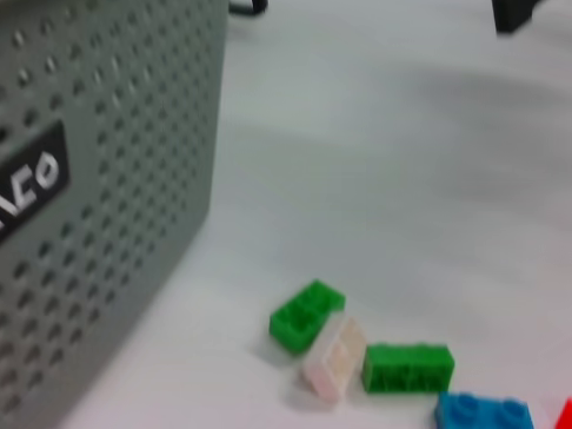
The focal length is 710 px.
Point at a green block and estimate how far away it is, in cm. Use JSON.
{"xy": [297, 323], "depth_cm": 28.7}
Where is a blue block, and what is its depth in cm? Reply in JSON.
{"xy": [459, 410], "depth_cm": 25.0}
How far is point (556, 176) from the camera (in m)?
0.416
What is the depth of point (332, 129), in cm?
45.0
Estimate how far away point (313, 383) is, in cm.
26.5
